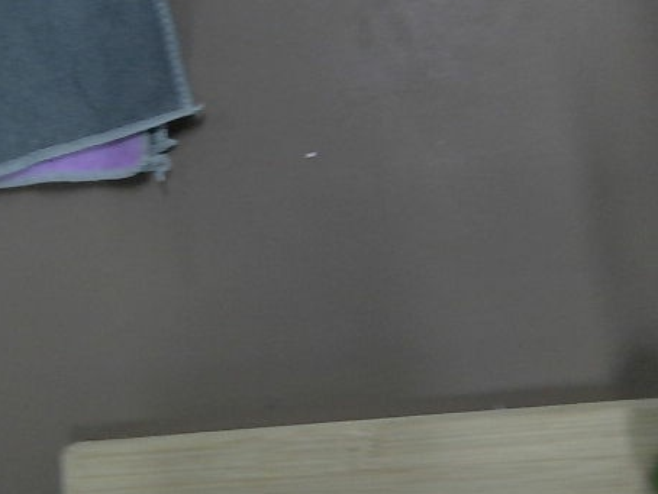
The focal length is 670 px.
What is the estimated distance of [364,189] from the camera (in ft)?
1.07

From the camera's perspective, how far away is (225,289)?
0.33 meters

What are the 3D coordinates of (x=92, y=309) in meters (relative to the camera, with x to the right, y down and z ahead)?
(-0.121, 0.032, 0.337)

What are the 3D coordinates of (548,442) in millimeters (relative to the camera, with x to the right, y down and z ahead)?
(94, 84, 293)

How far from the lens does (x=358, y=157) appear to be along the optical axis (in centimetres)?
32.8

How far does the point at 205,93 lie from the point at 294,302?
116 millimetres

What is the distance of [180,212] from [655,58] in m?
0.24

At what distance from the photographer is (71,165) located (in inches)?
13.21

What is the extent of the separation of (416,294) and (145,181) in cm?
14.8

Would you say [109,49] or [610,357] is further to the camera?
[109,49]

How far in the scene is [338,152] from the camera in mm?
330

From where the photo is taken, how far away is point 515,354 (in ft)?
1.03

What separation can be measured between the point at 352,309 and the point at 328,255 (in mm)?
29

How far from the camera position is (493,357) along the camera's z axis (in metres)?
0.31

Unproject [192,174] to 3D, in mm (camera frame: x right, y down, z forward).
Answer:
(-70, -37, 337)

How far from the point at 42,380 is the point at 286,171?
165 mm

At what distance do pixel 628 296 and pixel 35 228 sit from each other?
0.958 feet

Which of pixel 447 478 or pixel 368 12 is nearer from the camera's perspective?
pixel 447 478

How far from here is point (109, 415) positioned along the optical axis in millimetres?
331

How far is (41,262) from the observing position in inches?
13.45

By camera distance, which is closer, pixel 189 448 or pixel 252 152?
pixel 189 448
